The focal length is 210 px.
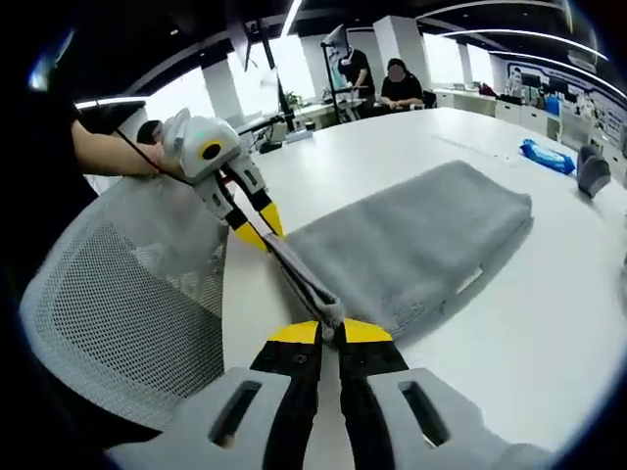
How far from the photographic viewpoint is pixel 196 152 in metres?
0.175

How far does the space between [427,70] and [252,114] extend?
4.053 metres

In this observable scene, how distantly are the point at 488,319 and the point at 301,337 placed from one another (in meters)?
0.155

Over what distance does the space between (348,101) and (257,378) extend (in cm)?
256.4

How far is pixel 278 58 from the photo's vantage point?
337.0 centimetres

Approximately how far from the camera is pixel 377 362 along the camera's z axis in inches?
2.53

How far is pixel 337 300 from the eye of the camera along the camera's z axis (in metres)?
0.135

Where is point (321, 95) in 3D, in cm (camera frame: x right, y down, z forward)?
(-6.7, -304.7, 407.7)

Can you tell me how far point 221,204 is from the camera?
0.753 feet

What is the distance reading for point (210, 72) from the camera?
10.158 feet

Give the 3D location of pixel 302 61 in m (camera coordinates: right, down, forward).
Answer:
(-0.509, -3.773, 3.553)

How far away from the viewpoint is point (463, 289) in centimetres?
15.2

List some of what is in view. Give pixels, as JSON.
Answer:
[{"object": "towel", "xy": [421, 231]}, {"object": "blue packet", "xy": [549, 155]}, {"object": "table", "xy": [509, 333]}, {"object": "grey mesh chair", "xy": [119, 295]}]

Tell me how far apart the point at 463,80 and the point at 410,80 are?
14.233 feet

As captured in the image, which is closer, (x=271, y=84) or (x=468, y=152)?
(x=468, y=152)

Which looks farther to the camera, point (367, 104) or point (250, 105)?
point (250, 105)

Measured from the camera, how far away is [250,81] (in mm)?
3473

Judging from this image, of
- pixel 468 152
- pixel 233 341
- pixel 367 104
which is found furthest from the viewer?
pixel 367 104
